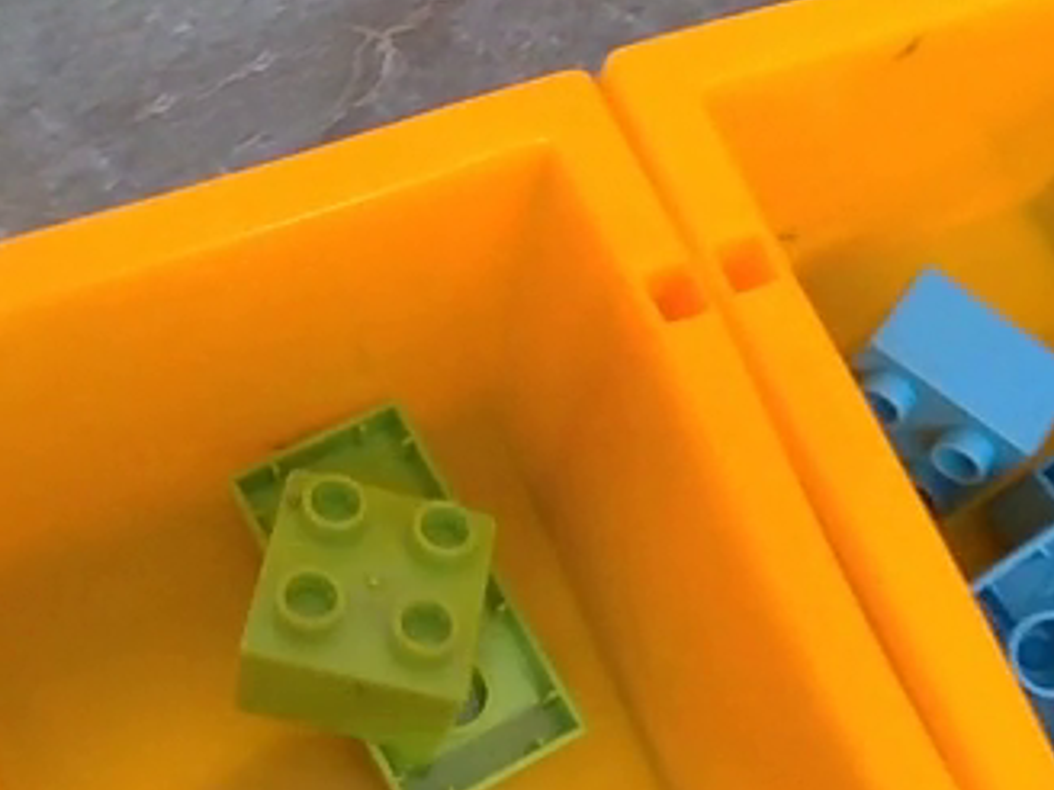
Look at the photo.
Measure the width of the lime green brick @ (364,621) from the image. Looks like 32 millimeters.
